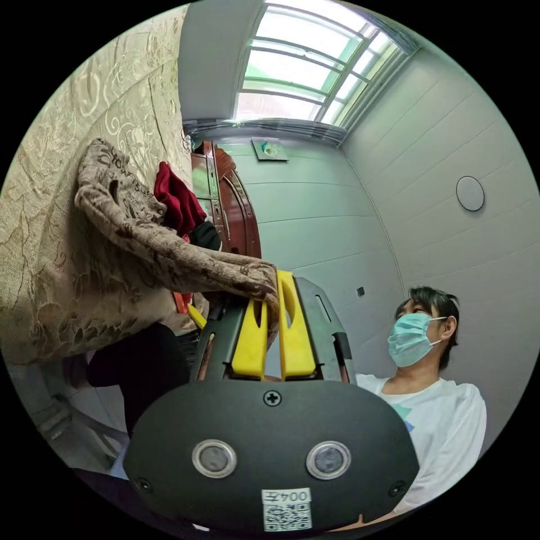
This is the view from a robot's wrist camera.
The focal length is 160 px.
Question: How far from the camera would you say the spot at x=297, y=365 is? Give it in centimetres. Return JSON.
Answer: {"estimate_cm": 6.3}

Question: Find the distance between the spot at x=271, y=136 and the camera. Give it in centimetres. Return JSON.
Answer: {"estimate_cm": 223.5}

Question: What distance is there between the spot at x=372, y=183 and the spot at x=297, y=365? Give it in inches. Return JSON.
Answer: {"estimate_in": 142.2}

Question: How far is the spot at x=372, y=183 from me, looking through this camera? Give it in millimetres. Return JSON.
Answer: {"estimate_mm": 2470}

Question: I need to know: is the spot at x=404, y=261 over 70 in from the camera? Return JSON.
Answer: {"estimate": true}

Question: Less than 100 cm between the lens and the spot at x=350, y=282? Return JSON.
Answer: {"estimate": false}

